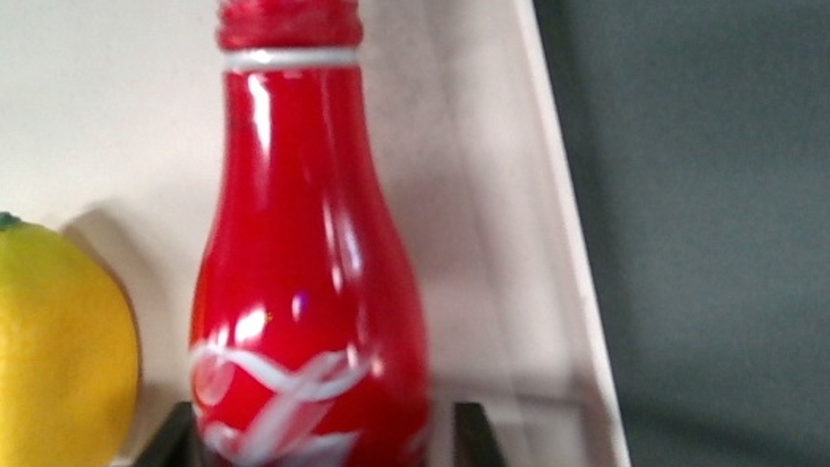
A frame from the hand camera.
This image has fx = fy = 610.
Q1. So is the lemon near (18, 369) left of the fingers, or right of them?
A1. left

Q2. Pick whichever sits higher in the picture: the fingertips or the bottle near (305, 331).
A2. the bottle near (305, 331)

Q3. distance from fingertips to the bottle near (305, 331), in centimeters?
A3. 5.0 centimeters

